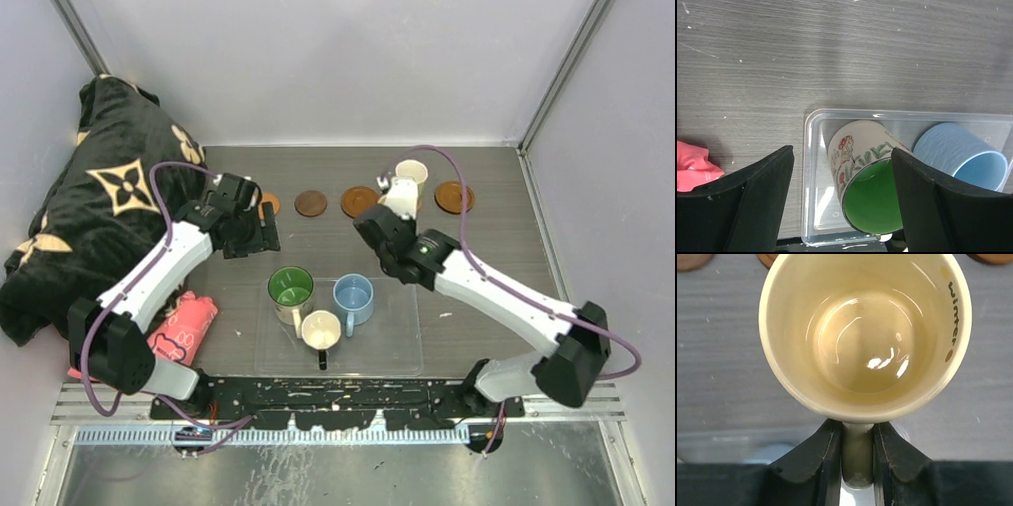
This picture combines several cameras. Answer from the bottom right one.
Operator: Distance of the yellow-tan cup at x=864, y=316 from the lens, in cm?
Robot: 14.0
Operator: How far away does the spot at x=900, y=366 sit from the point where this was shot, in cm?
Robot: 13.8
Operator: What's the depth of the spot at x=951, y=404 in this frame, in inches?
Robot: 13.8
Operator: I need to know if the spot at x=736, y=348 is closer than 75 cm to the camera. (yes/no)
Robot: Yes.
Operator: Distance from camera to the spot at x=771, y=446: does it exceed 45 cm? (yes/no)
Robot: No.
